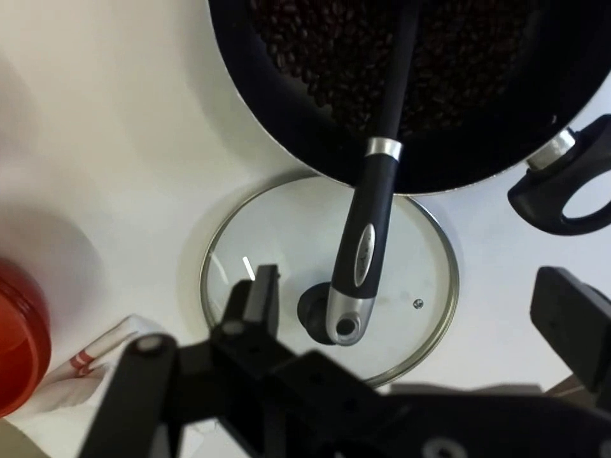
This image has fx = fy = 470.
The distance from the camera to the surface at (538, 286) is 0.158 meters.
The camera is separated from the black ladle at (377, 191) by 0.285 meters.
In camera coordinates, the surface at (280, 327) has a depth of 0.464 meters.
